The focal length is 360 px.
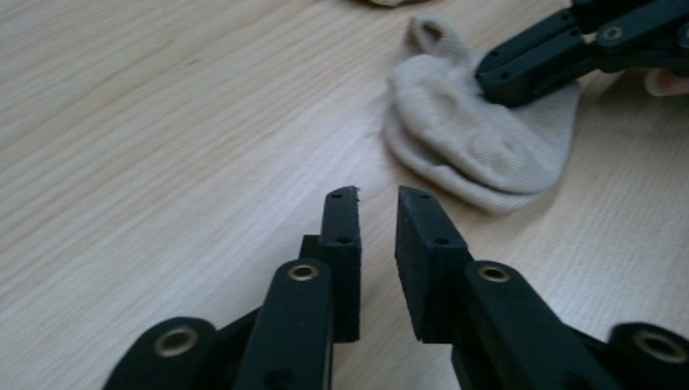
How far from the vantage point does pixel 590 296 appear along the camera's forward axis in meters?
0.127

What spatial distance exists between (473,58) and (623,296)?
11.6 centimetres

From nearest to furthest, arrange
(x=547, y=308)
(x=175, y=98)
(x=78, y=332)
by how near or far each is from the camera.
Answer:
(x=547, y=308), (x=78, y=332), (x=175, y=98)

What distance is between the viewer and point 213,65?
17.5cm

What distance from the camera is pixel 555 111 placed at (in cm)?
15.2

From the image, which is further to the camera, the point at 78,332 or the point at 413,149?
the point at 413,149

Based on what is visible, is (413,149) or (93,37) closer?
(413,149)

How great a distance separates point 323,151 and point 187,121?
0.203ft

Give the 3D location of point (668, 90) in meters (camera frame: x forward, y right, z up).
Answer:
(0.142, 0.128, 0.041)

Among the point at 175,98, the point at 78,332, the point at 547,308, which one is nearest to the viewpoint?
the point at 547,308

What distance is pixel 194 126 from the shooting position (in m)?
0.155

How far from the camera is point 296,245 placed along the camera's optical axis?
0.430 feet

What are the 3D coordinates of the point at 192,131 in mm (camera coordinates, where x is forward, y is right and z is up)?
(154, -66, 28)

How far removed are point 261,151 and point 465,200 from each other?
86 mm

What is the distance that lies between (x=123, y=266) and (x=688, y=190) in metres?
0.227

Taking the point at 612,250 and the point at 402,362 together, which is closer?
the point at 402,362

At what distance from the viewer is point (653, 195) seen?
0.495 feet

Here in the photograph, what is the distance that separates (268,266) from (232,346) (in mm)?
64

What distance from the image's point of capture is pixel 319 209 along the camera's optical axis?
139mm

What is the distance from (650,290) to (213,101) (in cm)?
19.0

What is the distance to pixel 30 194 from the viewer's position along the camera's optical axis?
135mm

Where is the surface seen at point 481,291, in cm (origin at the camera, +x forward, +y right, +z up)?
(6.5, 2.5, -1.7)

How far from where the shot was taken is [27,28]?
180 millimetres
